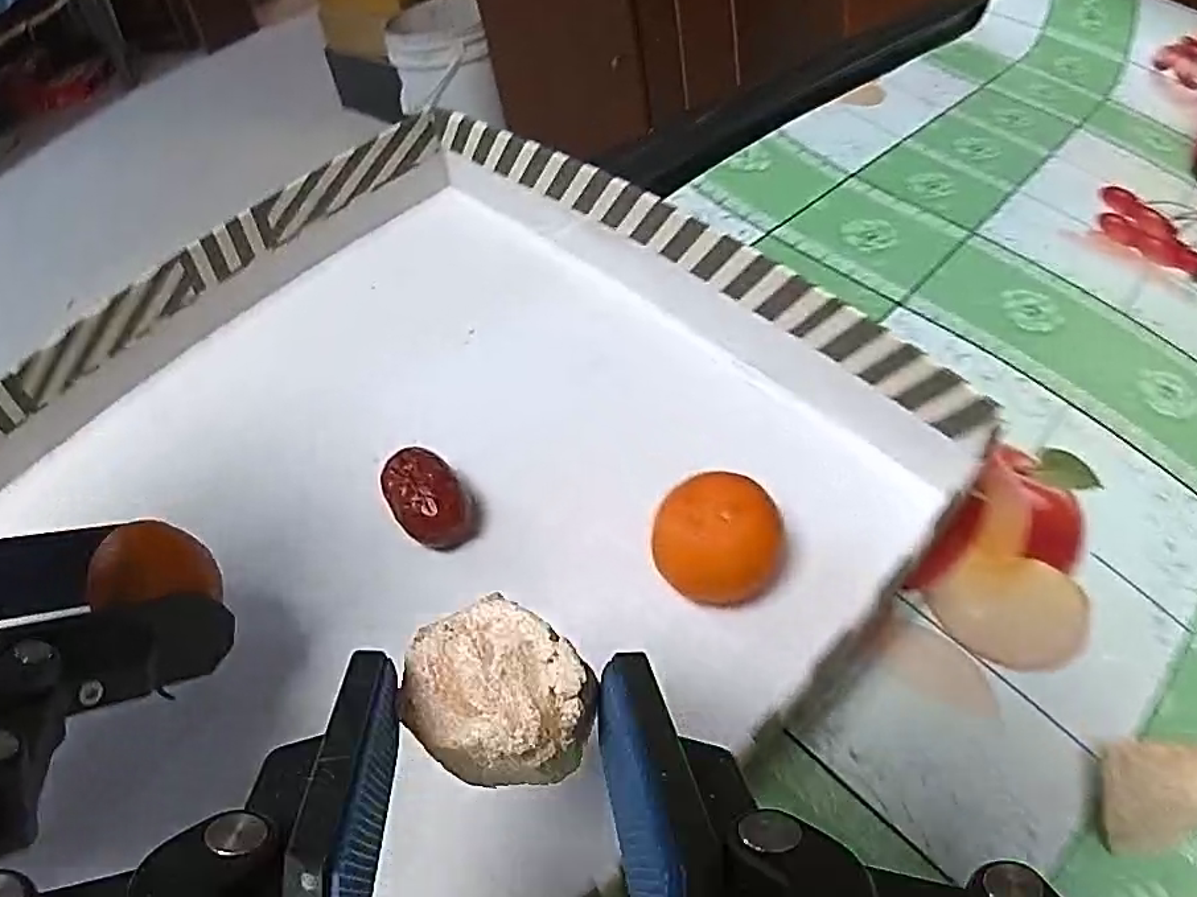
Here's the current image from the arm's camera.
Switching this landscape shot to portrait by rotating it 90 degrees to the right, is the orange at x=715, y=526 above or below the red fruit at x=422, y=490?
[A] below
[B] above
A
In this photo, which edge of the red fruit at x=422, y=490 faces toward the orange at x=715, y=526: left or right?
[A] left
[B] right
B
